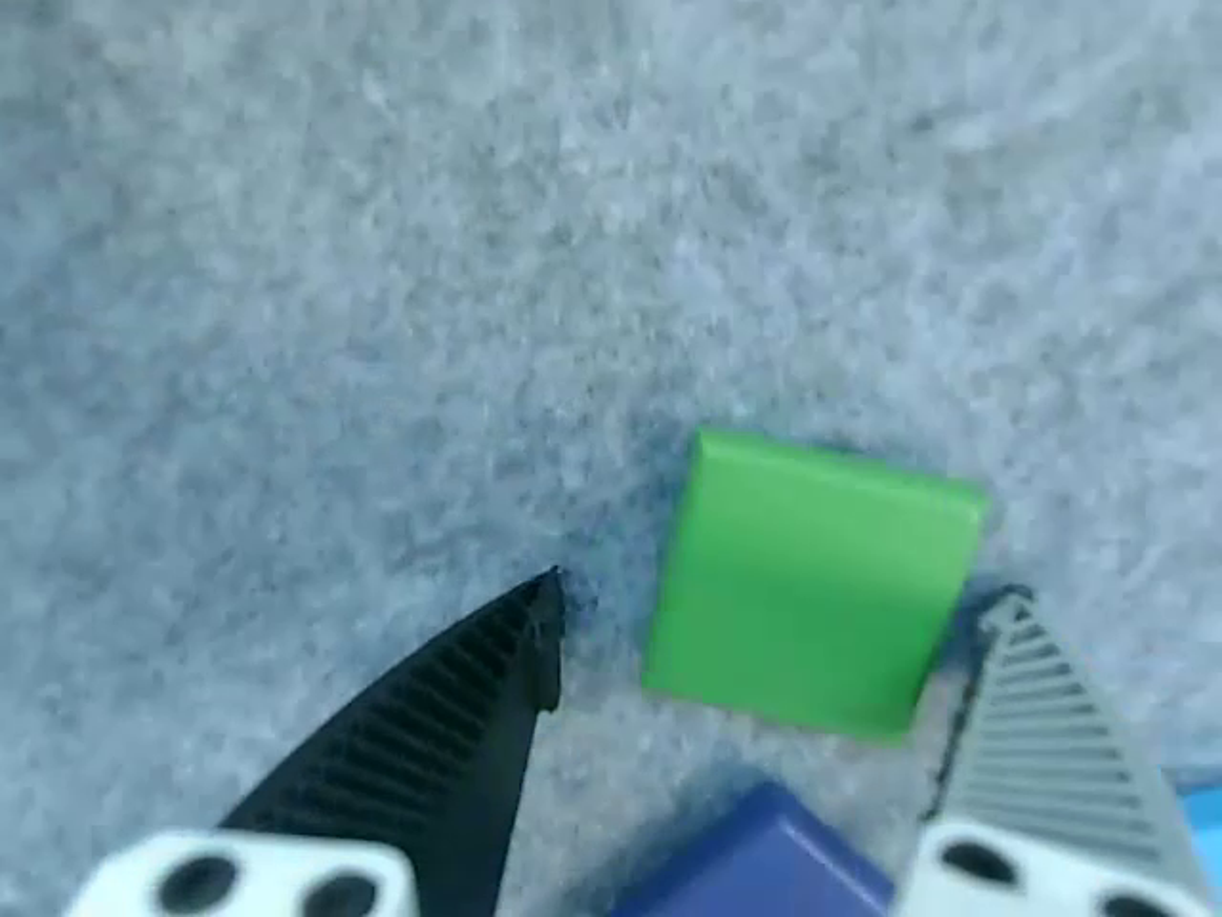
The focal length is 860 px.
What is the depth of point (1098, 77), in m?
0.094
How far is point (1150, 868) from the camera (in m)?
0.073
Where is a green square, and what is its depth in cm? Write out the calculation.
Position in the image: (816, 564)
Edge pixels: (668, 554), (947, 620)
Size in the image = √((947 - 668)² + (620 - 554)²) = 287 px
Actual size ≈ 3.5 cm
Depth = focal length · actual size / size in the image = 860 · 3.5 / 287 = 10.5 cm
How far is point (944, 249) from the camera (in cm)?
10.1
